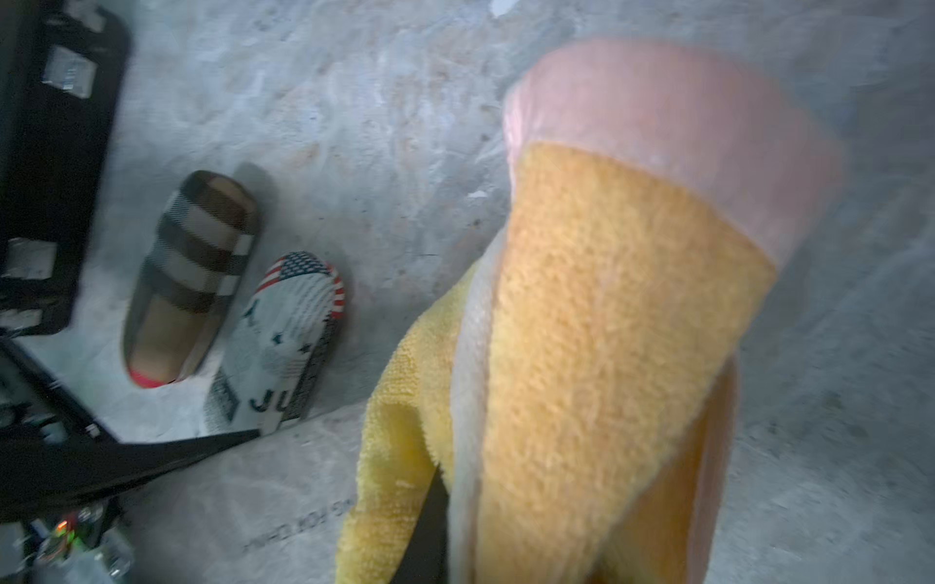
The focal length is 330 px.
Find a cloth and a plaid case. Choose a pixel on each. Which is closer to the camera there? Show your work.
Cloth: pixel (605, 270), depth ≈ 5.6 cm
Plaid case: pixel (209, 224), depth ≈ 23.0 cm
Comparison: 5.6 < 23.0
Closer: cloth
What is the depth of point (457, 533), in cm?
6.2
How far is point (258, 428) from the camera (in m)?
0.202
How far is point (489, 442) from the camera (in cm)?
6.4
